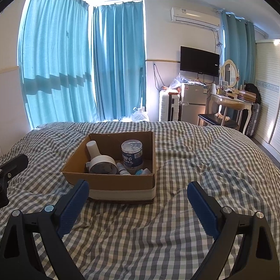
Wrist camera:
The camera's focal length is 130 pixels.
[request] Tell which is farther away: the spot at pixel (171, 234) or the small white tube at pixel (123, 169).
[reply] the small white tube at pixel (123, 169)
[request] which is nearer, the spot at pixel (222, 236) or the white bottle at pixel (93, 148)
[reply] the spot at pixel (222, 236)
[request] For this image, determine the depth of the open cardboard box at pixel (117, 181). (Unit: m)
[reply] 0.262m
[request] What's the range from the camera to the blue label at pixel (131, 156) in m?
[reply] 0.368m
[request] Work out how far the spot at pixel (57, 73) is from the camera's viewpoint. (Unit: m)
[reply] 1.107m
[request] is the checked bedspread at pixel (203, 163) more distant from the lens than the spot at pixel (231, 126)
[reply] no
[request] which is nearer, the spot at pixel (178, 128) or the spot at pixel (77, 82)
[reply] the spot at pixel (178, 128)
